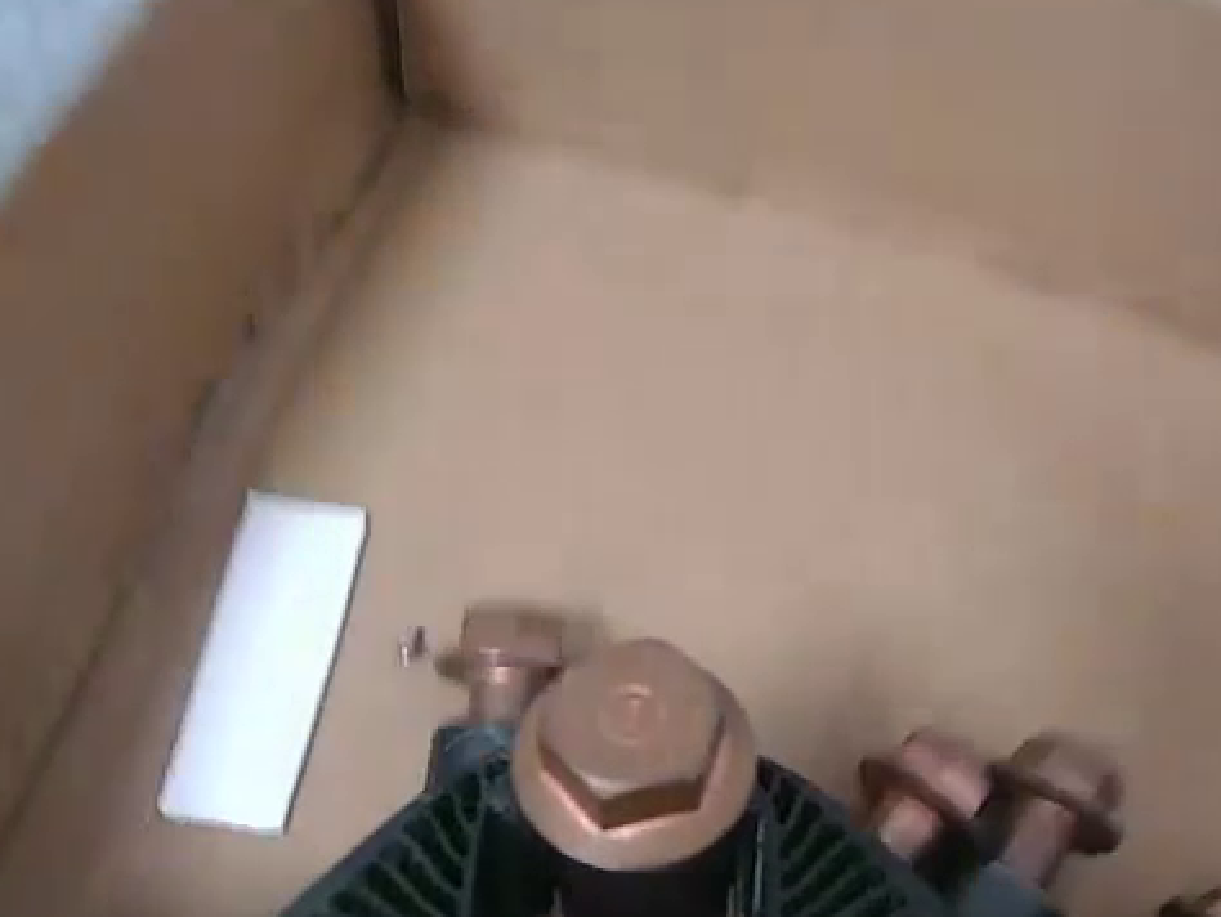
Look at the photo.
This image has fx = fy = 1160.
From the image, the width of the white label is estimated at 2.0 centimeters.
At its longest, the white label measures roughly 5.2 centimeters.
The range from the camera to the cardboard box is 21.0 centimeters.
From the viewpoint of this photo, the white label is 17.7 centimeters away.
